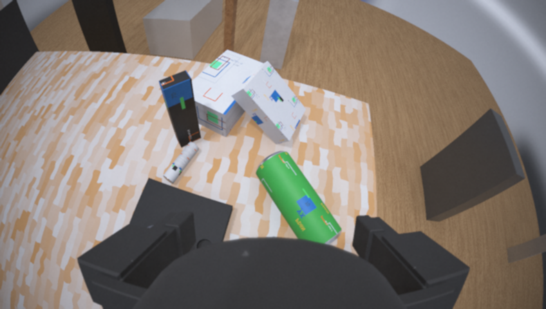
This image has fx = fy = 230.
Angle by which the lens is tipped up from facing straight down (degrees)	31°
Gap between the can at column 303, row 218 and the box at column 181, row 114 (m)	0.104 m
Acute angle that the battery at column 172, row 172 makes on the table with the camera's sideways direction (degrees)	63°
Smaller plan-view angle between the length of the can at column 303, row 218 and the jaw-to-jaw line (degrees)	56°
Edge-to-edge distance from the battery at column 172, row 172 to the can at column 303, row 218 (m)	0.093 m
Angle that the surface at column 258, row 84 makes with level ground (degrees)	37°
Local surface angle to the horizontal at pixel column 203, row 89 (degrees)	0°
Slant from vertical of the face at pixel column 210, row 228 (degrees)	90°
